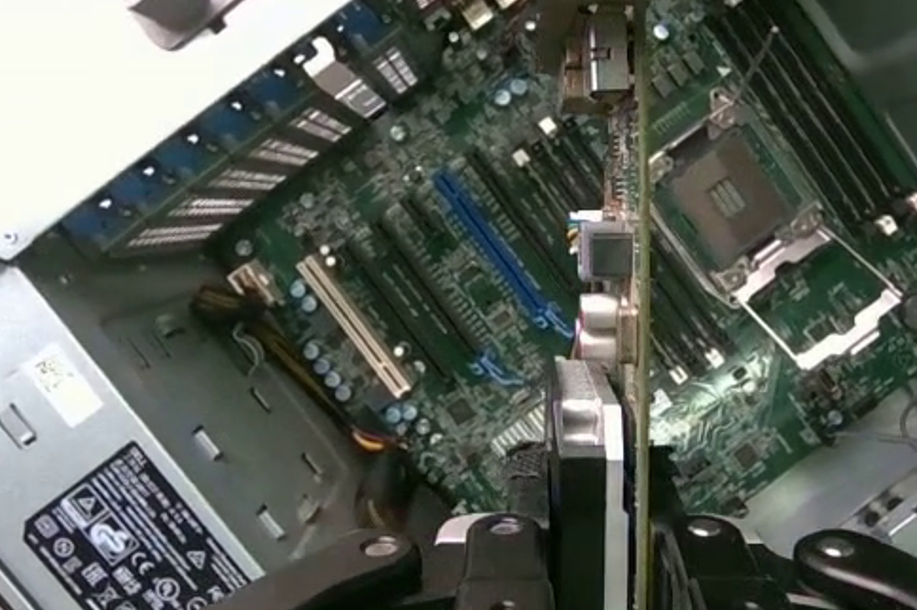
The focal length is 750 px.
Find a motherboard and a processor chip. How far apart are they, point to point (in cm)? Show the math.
Motherboard: at (415, 260), depth ≈ 39.3 cm
Processor chip: at (722, 188), depth ≈ 39.9 cm
Gap across the image ≈ 16.7 cm
Depth gap = 39.9 - 39.3 = 0.6 cm
Straight-line distance = √(gap across the image² + depth gap²) = √(16.7² + 0.6²) = 16.7 cm
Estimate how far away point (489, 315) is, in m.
0.398
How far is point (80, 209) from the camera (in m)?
0.267
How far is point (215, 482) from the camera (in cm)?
26.4
